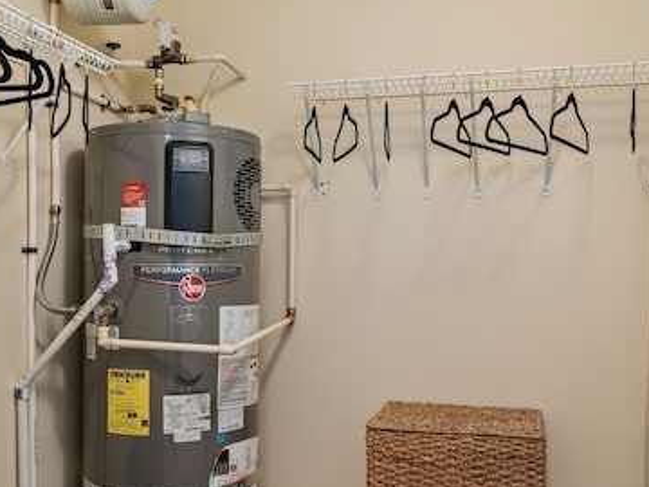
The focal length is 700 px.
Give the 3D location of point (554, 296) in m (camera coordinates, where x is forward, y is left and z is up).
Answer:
(2.40, -0.80, -0.19)

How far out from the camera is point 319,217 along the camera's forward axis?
261cm

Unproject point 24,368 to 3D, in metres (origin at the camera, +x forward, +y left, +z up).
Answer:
(2.13, 0.92, -0.39)

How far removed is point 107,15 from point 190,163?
57cm

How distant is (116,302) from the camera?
2070 millimetres

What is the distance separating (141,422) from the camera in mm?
2070

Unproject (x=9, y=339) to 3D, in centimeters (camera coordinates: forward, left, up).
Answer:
(207, 94, -29)

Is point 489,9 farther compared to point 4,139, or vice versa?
point 489,9

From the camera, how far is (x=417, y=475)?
2082 mm

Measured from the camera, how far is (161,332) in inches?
81.3

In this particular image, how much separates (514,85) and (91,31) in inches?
58.7

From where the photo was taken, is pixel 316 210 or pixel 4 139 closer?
pixel 4 139

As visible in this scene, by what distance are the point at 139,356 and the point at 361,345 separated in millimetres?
840

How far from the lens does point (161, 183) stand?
207 centimetres

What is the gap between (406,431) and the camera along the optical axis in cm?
209

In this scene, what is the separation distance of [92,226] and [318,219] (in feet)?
2.72

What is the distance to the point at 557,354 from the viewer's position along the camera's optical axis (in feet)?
7.86

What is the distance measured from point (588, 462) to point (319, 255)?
1185 mm

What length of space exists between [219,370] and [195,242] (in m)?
0.41

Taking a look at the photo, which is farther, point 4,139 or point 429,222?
point 429,222

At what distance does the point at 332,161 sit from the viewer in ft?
8.53
